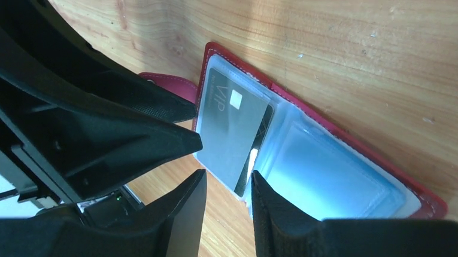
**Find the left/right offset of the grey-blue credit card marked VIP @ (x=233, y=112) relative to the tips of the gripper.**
Right: 0.3 cm

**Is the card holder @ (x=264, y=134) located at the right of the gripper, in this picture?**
Yep

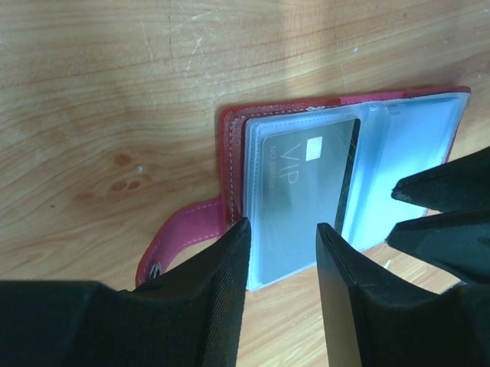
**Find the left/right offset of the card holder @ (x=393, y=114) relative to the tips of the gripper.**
Right: 5.4 cm

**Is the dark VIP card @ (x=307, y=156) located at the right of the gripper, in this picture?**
Yep

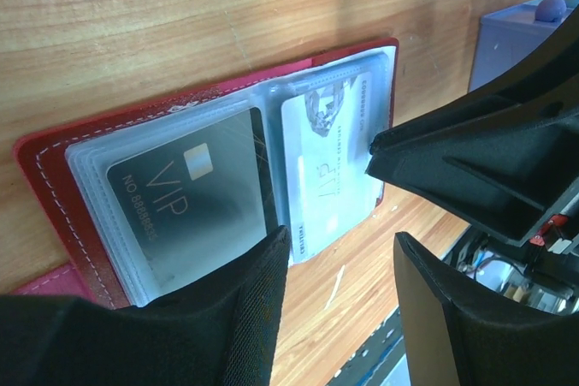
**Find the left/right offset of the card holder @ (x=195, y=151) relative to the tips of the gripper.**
Left: 4.7 cm

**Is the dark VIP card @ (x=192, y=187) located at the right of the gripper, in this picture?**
Nope

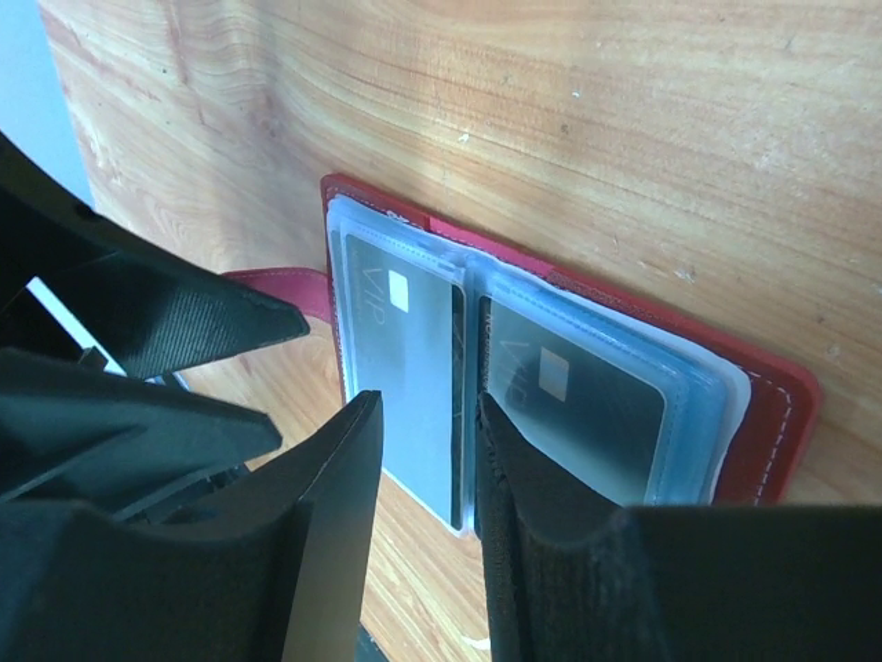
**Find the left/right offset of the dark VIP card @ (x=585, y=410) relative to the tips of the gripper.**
Right: 3.6 cm

